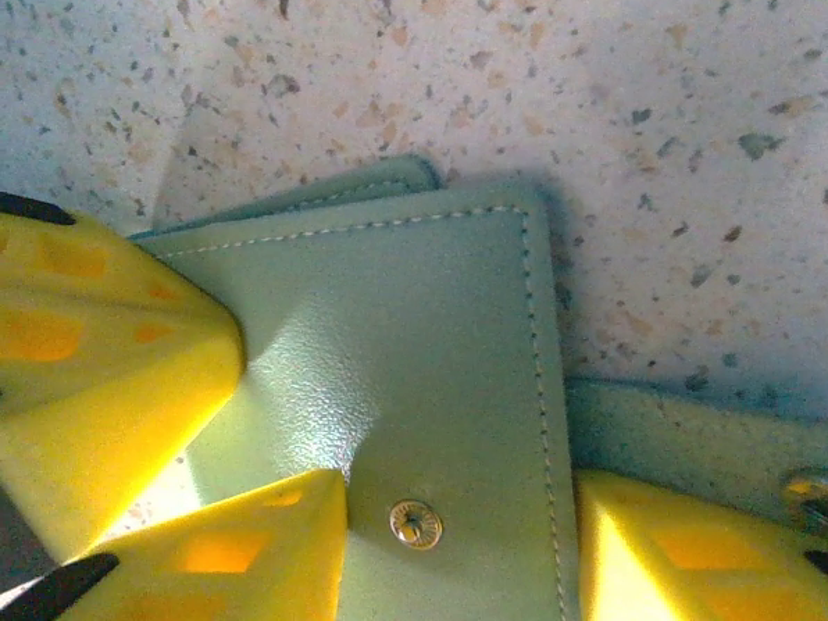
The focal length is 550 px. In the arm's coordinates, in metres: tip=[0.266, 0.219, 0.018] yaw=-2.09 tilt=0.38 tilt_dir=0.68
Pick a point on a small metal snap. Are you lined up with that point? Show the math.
Small metal snap: at (413, 523)
Going straight down, the gripper lands at: (454, 495)
Error right in the image ≈ -0.005 m
Error up in the image ≈ -0.003 m
Image right, in the arm's axes = (cos(yaw), sin(yaw)) = (cos(-2.09), sin(-2.09)) = (-0.496, -0.868)
Image up, in the arm's axes = (-sin(yaw), cos(yaw)) = (0.868, -0.496)
Move = error right * image right + error up * image up = -0.005 * (-0.496, -0.868) + (-0.003) * (0.868, -0.496) = (0.000, 0.006) m
Goal = tip + move = (0.266, 0.219) + (0.000, 0.006) = (0.266, 0.225) m
Length of the move = sqrt(0.000^2 + 0.006^2) = 0.006 m
Lined up (within 0.02 m)? 0.006 < 0.02, so yes
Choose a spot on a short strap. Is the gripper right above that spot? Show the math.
Short strap: at (820, 503)
Going straight down, the gripper lands at: (454, 495)
Error right in the image ≈ 0.053 m
Error up in the image ≈ 0.013 m
Image right, in the arm's axes = (cos(yaw), sin(yaw)) = (cos(-2.09), sin(-2.09)) = (-0.496, -0.868)
Image up, in the arm's axes = (-sin(yaw), cos(yaw)) = (0.868, -0.496)
Move = error right * image right + error up * image up = 0.053 * (-0.496, -0.868) + 0.013 * (0.868, -0.496) = (-0.015, -0.052) m
Goal = tip + move = (0.266, 0.219) + (-0.015, -0.052) = (0.251, 0.167) m
Length of the move = sqrt((-0.015)^2 + (-0.052)^2) = 0.054 m
Lined up (within 0.02 m)? 0.054 >= 0.02, so no
